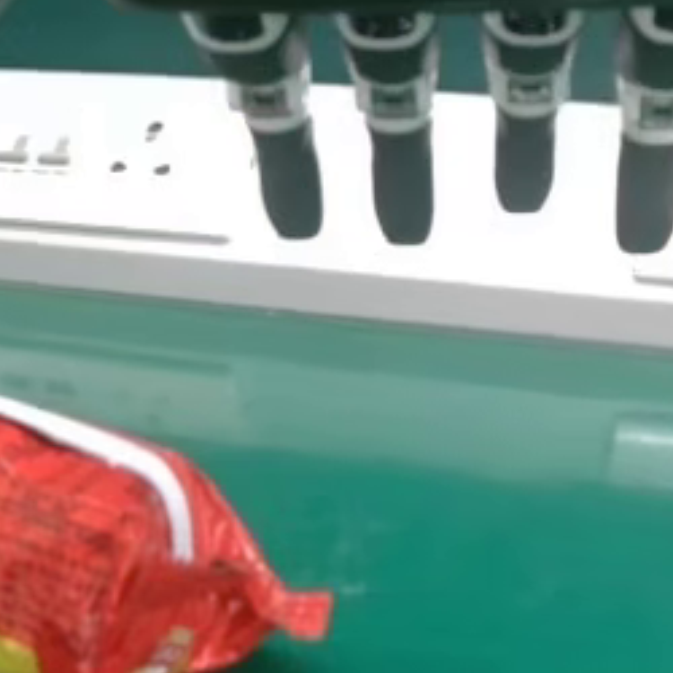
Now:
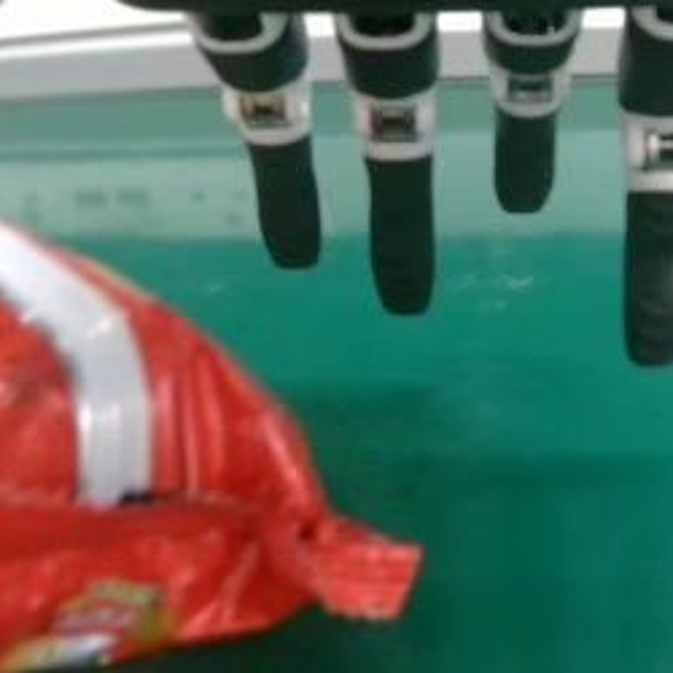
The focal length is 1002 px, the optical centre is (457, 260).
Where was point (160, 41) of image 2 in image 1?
[94, 243]
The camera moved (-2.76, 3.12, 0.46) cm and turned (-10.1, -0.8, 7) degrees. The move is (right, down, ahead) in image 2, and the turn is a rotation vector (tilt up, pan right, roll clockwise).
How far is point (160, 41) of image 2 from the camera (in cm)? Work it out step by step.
Match in image 1: (94, 243)
Lens distortion: too large to triangulate
Depth ≈ 39.8 cm
